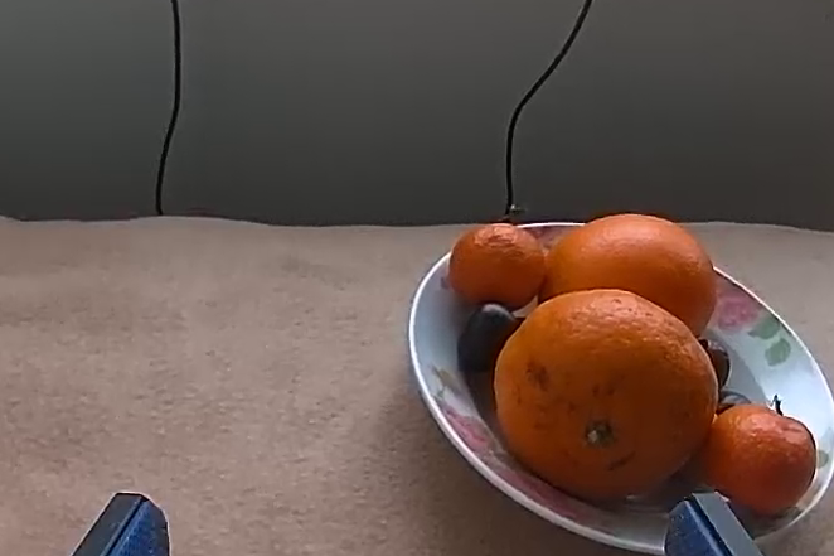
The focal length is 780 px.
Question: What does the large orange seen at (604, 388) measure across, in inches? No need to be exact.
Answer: About 3 in.

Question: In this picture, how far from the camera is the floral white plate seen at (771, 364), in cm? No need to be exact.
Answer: About 31 cm.

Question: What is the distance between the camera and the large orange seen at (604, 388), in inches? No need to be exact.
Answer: About 9 in.

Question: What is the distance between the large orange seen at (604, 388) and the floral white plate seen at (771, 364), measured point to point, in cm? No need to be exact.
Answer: About 13 cm.

